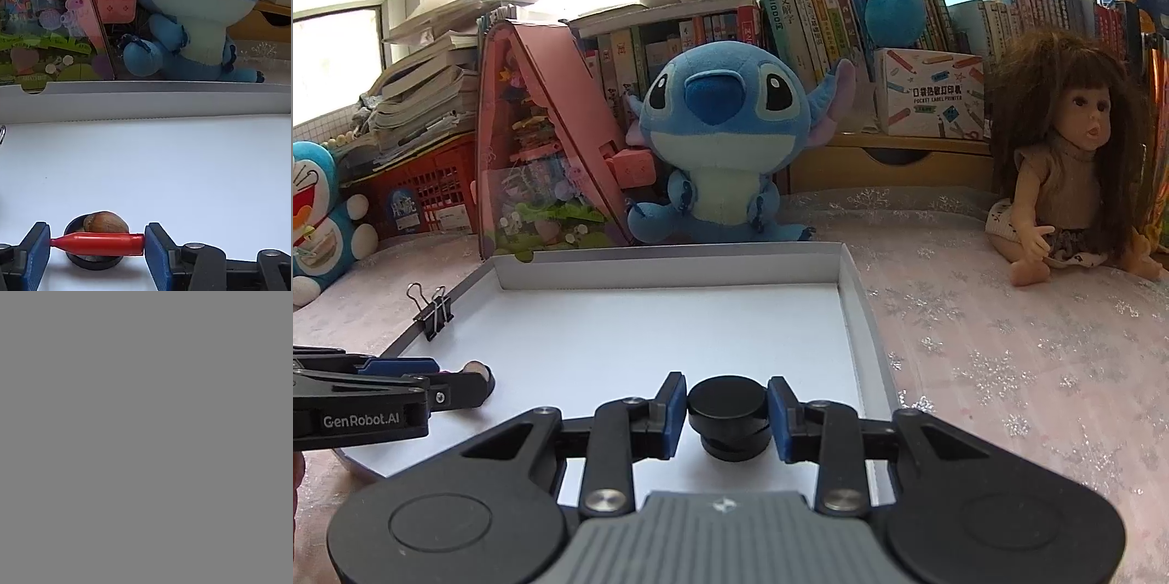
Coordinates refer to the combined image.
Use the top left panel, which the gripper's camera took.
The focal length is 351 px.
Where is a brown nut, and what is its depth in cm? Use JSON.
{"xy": [106, 221], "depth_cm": 17.7}
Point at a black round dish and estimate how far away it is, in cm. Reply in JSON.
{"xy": [93, 260], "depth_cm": 17.0}
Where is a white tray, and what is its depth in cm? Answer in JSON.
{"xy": [140, 100], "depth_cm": 28.9}
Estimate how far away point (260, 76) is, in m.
0.35
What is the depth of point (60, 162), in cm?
24.2
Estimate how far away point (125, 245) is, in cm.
15.1
